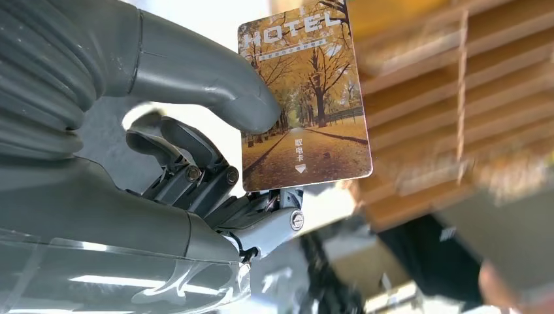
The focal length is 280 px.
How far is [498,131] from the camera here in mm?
257

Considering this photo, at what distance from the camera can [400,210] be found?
0.28m

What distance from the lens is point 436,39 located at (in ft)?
0.65

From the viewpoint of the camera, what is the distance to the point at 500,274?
29.6 centimetres

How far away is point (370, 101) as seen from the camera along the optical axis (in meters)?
0.23

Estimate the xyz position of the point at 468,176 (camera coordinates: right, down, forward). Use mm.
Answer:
(188, 16, 273)

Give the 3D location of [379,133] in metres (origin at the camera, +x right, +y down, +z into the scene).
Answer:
(0.088, -0.023, 0.238)

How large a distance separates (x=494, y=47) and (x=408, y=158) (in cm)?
10.9

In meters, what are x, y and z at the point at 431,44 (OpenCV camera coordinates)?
(0.111, -0.083, 0.198)

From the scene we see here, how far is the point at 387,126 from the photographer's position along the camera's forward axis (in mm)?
241

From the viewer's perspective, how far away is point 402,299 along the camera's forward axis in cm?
230.9

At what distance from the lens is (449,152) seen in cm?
25.3

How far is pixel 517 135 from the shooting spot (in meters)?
0.26
